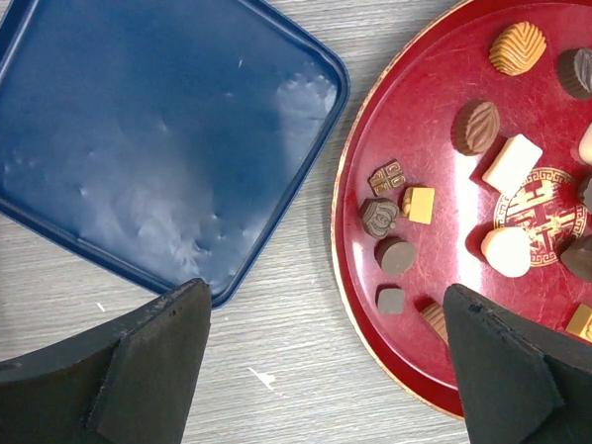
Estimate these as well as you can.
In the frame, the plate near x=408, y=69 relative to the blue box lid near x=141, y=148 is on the right.
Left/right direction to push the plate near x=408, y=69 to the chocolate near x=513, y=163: right.
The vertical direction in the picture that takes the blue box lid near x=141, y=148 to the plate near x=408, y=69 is up.
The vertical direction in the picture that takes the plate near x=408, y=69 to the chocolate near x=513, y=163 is down.
